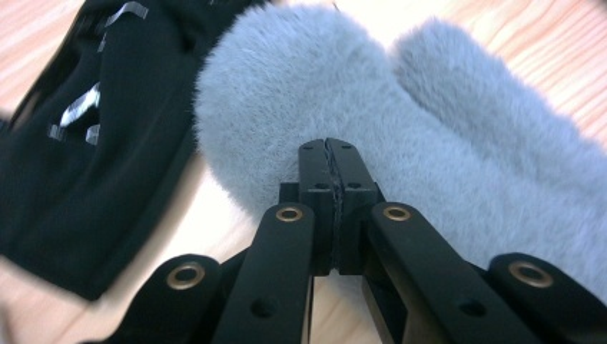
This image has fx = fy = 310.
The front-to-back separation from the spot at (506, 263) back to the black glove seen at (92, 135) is 3.5 inches.
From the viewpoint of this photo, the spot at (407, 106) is 5.0 inches away.
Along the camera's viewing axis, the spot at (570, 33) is 5.6 inches out.
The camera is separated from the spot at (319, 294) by 4.8 inches.
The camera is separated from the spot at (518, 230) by 4.1 inches.
